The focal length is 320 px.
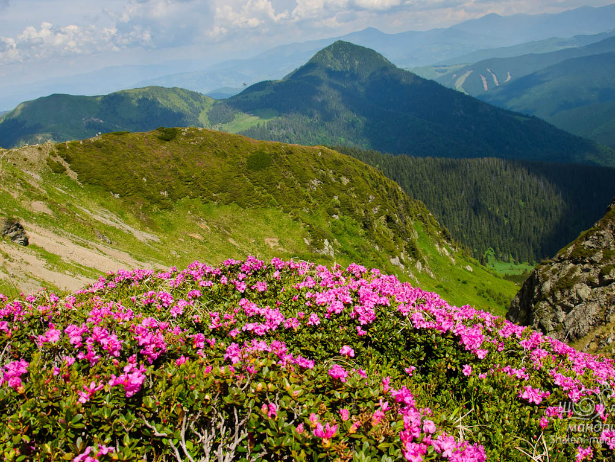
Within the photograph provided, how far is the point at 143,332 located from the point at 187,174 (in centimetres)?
5989

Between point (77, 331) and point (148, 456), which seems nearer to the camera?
point (148, 456)

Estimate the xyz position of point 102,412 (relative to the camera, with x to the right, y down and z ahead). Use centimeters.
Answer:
(-287, 254, 457)

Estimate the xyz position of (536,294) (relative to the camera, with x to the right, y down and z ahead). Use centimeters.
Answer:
(3510, 969, 4900)

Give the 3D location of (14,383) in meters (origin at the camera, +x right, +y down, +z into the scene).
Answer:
(-4.24, 2.20, 4.75)

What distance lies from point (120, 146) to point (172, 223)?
77.5 feet

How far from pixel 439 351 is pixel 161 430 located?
255 inches

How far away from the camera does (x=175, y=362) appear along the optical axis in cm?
609

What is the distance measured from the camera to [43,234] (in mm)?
35089

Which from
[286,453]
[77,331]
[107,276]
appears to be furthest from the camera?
[107,276]

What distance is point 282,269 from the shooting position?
12289 millimetres

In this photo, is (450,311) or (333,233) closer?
(450,311)

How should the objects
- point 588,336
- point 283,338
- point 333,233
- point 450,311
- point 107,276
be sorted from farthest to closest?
point 333,233
point 588,336
point 107,276
point 450,311
point 283,338

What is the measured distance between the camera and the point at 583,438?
6.83 meters

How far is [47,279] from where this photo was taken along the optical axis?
1072 inches

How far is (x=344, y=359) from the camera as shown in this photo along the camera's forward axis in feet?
24.4

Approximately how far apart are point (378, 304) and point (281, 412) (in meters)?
5.16

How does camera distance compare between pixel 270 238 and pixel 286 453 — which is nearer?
pixel 286 453

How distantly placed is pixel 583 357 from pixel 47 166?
211 feet

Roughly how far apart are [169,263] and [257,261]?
3178 cm

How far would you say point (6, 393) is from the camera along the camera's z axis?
4.81 m

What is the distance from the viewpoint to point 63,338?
6539mm

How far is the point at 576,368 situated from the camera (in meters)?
8.80
